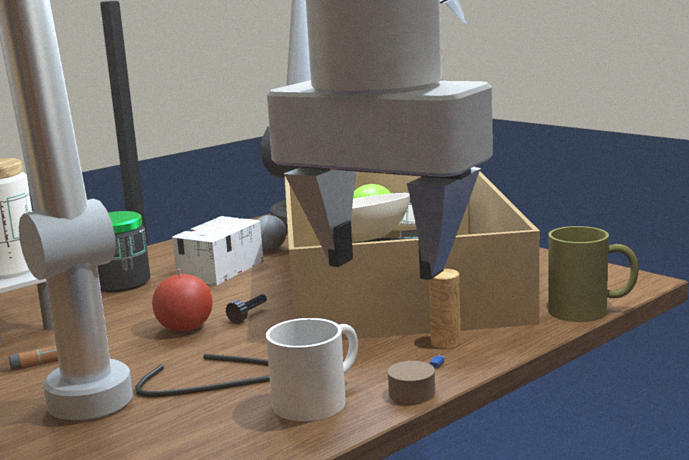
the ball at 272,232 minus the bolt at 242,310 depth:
28.2 cm
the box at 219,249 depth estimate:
135.4 cm
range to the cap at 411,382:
95.7 cm
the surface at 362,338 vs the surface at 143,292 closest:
the surface at 362,338
